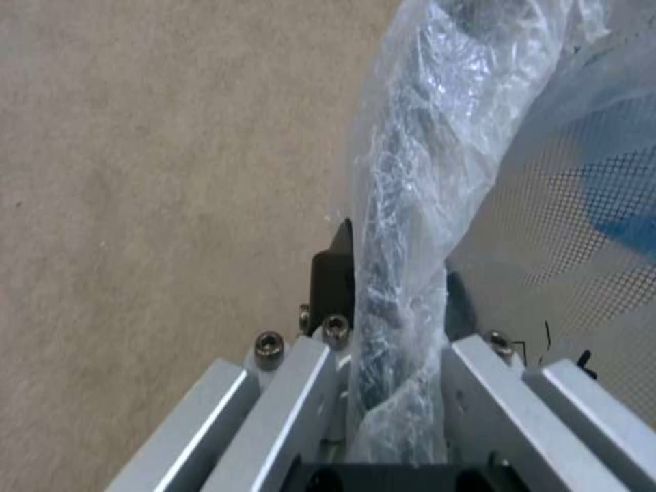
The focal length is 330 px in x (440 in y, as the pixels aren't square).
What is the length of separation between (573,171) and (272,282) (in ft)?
1.087

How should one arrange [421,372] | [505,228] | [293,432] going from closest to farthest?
1. [293,432]
2. [421,372]
3. [505,228]

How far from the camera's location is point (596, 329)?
0.209 m

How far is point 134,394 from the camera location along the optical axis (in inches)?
15.07

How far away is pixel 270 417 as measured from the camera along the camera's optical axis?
2.85 inches

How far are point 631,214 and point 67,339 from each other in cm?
53.7

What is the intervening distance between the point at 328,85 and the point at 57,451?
1.671 feet

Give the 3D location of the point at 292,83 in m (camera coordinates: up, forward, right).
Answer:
(0.202, 0.542, -0.060)

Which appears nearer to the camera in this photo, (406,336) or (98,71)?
(406,336)

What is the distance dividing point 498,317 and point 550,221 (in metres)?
0.071

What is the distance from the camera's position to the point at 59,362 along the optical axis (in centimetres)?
38.6

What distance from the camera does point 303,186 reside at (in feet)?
1.604

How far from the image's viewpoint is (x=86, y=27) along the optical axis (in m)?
0.537

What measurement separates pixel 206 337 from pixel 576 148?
0.384 m

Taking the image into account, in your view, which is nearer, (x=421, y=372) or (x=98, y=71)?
(x=421, y=372)

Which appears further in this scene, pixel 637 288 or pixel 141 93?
pixel 141 93

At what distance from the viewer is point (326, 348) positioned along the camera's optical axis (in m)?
0.091

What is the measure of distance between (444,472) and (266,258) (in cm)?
39.7

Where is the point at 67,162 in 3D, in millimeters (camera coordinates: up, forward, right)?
(91, 463, -368)

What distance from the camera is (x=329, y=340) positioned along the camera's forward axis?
105 millimetres

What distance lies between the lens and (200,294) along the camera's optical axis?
42.1cm

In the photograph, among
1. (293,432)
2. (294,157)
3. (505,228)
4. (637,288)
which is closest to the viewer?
(293,432)

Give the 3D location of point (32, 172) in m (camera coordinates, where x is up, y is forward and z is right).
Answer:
(0.078, 0.454, -0.411)
